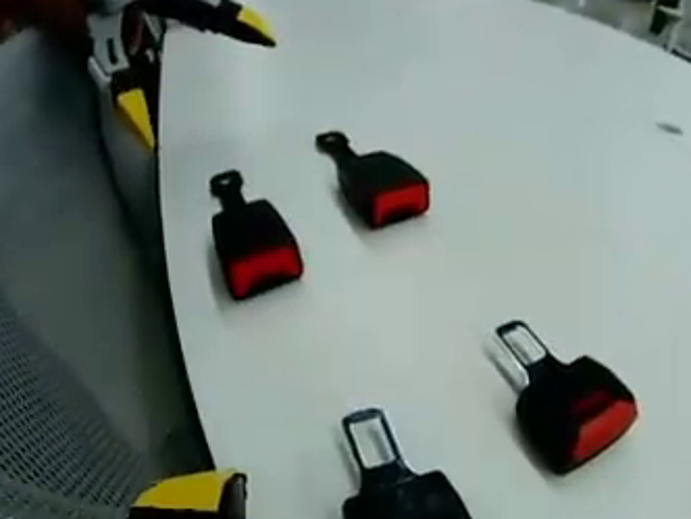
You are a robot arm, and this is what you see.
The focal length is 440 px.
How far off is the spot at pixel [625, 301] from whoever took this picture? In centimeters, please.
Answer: 25.8
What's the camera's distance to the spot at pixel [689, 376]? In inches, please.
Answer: 8.2
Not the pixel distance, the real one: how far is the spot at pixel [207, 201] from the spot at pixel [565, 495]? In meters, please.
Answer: 0.337
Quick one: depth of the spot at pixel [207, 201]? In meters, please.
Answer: 0.366
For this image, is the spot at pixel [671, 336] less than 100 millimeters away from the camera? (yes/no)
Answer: No.
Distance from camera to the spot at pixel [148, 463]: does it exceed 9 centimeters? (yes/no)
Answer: Yes.
